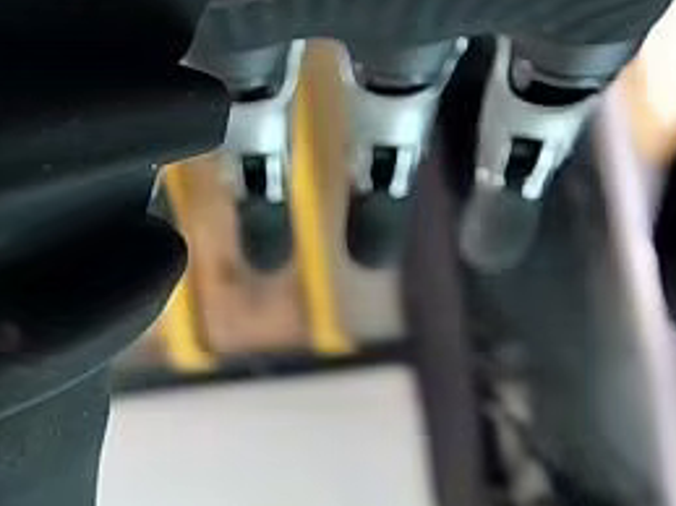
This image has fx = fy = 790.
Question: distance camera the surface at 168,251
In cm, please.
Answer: Approx. 6.8 centimeters.

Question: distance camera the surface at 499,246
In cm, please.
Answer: Approx. 17.9 centimeters.

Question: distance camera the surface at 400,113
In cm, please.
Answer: Approx. 15.6 centimeters.

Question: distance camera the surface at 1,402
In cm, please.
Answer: Approx. 5.4 centimeters.

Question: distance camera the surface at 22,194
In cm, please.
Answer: Approx. 5.1 centimeters.

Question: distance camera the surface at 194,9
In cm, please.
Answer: Approx. 6.1 centimeters.

